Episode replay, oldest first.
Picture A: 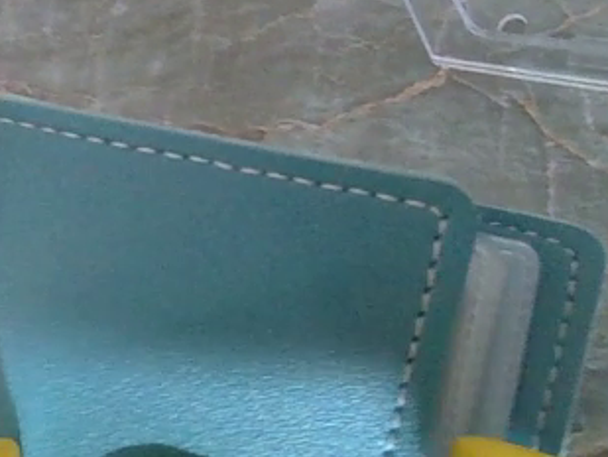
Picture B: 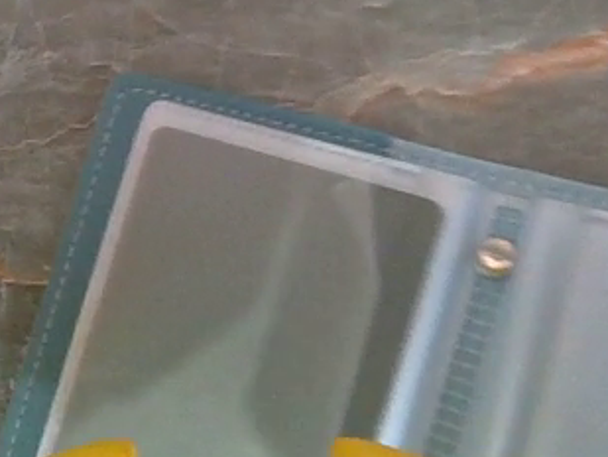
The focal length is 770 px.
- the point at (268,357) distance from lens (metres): 0.141
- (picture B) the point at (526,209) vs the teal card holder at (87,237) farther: teal card holder at (87,237)
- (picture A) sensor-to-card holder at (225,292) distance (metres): 0.087
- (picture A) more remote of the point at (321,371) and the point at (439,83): point at (439,83)
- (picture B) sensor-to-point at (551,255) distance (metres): 0.129
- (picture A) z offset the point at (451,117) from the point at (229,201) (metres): 0.106
